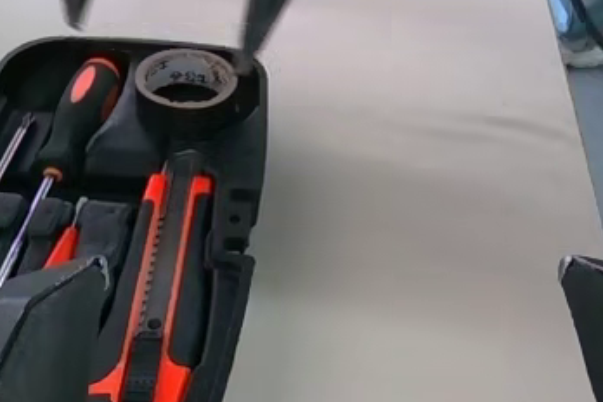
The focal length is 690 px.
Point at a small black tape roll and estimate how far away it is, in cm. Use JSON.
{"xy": [186, 87], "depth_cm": 34.6}
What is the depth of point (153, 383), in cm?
23.7
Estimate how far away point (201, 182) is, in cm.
30.3
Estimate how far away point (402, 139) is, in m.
0.35
